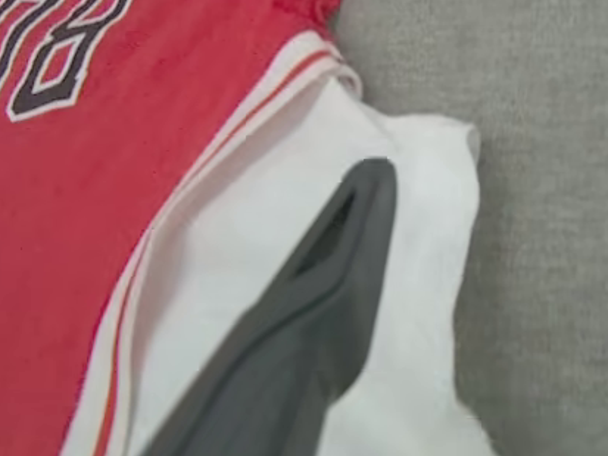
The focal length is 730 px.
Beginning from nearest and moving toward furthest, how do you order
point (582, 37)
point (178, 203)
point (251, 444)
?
1. point (251, 444)
2. point (582, 37)
3. point (178, 203)

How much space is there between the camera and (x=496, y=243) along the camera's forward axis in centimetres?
16.3

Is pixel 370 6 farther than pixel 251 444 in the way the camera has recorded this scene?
Yes

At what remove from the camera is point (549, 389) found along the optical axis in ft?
0.483

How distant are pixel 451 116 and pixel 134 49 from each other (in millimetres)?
110

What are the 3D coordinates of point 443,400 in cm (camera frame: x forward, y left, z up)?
(14.6, -2.7, -3.5)

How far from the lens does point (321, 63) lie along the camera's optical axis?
0.616 ft

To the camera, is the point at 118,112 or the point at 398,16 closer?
the point at 398,16

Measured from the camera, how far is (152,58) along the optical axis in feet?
0.772

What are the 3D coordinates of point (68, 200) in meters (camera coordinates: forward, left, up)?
(0.226, 0.063, 0.009)

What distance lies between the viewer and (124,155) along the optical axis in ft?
0.730

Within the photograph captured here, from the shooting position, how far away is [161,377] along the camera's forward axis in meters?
0.182

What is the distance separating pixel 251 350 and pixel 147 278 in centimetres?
11.6

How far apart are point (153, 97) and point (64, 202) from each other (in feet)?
0.122

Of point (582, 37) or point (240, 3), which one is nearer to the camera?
point (582, 37)

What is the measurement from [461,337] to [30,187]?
0.138 meters

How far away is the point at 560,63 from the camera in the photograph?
0.172m

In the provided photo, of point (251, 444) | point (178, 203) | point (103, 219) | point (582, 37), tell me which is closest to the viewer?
point (251, 444)

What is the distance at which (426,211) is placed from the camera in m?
0.161

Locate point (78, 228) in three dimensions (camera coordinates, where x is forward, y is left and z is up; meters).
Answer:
(0.219, 0.058, 0.001)

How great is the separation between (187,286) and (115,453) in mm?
38

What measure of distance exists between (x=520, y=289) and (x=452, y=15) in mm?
83

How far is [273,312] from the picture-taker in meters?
0.084
